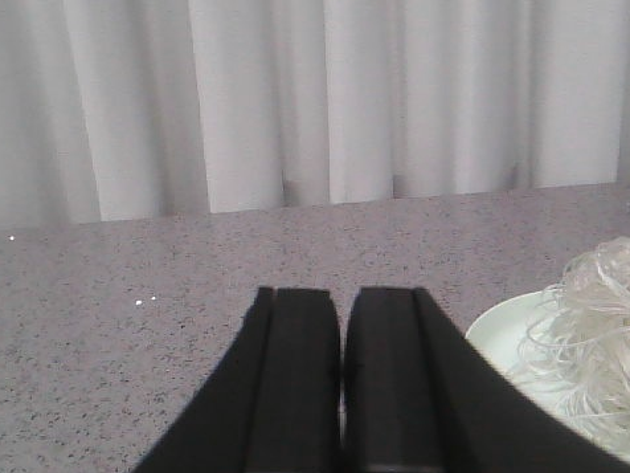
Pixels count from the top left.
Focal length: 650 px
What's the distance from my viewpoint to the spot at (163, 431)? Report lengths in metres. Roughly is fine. Its depth is about 0.40 m.
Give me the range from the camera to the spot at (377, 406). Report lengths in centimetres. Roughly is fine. About 9 cm.
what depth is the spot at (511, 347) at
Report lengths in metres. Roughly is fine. The camera is 0.44 m from the spot at (511, 347).
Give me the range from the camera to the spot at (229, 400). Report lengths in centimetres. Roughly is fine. Close to 8 cm.
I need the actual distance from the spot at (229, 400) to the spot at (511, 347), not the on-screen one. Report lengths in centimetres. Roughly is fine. approx 38 cm
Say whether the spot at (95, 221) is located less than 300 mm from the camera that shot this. No.
